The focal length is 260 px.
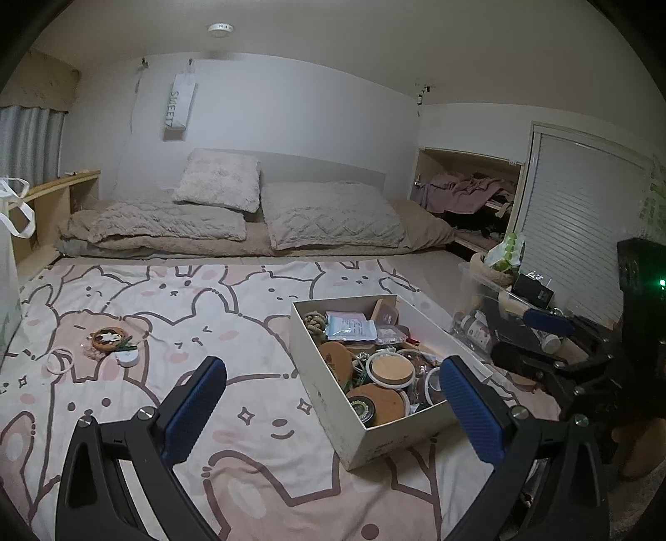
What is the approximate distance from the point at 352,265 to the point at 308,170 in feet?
2.27

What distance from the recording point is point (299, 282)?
81.6 cm

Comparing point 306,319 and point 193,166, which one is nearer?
point 306,319

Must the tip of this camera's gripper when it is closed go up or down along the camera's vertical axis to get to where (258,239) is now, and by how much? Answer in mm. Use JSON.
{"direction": "up", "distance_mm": 219}

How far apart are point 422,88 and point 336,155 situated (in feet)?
2.21

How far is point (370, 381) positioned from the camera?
0.39 m

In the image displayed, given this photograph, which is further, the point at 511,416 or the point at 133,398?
the point at 133,398

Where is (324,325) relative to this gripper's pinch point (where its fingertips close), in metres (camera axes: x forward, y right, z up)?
(0.332, -0.012, -0.038)

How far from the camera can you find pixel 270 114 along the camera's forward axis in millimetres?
1097

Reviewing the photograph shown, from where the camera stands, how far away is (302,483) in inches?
10.37

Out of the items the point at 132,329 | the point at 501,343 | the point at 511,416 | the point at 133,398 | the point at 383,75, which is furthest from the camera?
the point at 383,75

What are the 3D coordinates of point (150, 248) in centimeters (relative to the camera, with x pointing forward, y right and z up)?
(76.9, -66.7, 13.6)

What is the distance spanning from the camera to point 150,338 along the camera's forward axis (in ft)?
1.50

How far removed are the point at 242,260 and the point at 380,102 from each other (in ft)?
4.18

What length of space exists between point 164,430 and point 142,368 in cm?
46.4

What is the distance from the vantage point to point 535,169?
32.30 inches

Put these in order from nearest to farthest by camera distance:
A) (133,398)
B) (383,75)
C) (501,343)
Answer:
(501,343)
(133,398)
(383,75)

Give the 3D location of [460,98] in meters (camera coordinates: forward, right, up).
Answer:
(1.063, 0.770, 1.106)

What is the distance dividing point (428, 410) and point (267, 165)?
4.333 feet

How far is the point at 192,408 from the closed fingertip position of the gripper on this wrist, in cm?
7.5

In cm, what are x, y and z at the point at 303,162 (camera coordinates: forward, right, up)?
(129.6, -15.2, 68.3)

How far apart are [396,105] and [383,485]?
5.946 feet

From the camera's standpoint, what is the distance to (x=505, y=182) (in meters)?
1.10

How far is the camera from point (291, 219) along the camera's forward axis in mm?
1040

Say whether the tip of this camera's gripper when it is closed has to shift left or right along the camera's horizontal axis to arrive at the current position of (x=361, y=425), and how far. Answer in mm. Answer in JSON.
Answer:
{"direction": "right", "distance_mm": 34}

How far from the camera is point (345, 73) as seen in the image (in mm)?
1103
